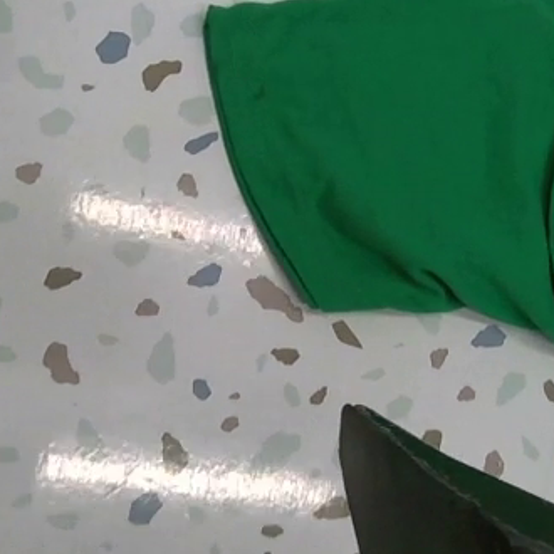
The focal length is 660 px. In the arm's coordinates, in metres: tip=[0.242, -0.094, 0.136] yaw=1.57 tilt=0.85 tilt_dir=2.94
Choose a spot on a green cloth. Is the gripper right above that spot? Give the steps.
Green cloth: at (472, 138)
Where the gripper would land: (96, 365)
Offset right in the image ≈ 0.174 m
Offset up in the image ≈ 0.104 m
Image right, in the arm's axes = (cos(yaw), sin(yaw)) = (cos(1.57), sin(1.57)) = (0.001, 1.000)
Image up, in the arm's axes = (-sin(yaw), cos(yaw)) = (-1.000, 0.001)
Move = offset right × image right + offset up × image up = 0.174 × (0.001, 1.000) + 0.104 × (-1.000, 0.001) = (-0.104, 0.174) m
Goal = tip + move = (0.242, -0.094) + (-0.104, 0.174) = (0.138, 0.080) m
Distance to move = √((-0.104)² + 0.174²) = 0.203 m
Lined up (within 0.02 m)? 0.203 ≥ 0.02, so no
